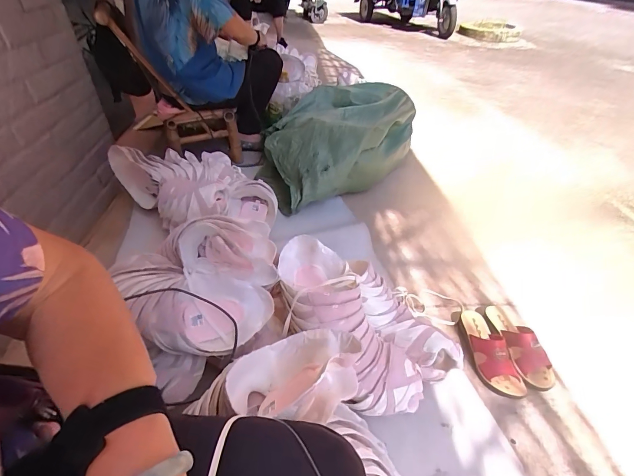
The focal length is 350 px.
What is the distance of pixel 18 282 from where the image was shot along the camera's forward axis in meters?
0.23

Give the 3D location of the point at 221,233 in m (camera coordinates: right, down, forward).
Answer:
(-0.208, -0.009, 0.751)

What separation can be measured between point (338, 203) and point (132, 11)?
36.25 inches

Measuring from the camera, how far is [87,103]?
1053 mm

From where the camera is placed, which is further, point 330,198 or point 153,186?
point 330,198

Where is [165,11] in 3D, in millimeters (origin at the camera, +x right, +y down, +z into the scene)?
(-482, -723, 1099)

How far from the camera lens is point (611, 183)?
1.53 metres

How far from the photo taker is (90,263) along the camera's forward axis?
0.944ft

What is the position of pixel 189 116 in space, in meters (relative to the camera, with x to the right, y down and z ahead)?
(-0.495, -0.470, 1.335)

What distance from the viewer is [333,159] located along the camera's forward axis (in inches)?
46.18

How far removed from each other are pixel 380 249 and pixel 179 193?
0.65m

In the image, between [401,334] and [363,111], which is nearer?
[401,334]

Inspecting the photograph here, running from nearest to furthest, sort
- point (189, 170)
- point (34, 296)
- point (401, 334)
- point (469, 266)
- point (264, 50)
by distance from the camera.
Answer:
point (34, 296), point (401, 334), point (469, 266), point (189, 170), point (264, 50)

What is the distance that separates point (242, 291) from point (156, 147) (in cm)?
124.0

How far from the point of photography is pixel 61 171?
3.334ft

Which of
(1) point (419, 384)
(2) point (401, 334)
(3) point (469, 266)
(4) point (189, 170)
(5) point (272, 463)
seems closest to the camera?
(5) point (272, 463)

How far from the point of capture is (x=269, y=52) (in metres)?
1.42

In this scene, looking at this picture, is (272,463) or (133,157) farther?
(133,157)

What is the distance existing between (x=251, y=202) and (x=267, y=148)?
268 millimetres

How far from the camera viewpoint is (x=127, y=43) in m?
1.16

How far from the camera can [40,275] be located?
9.75 inches

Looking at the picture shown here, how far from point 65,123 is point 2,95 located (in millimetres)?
207

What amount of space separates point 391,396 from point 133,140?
1636 millimetres
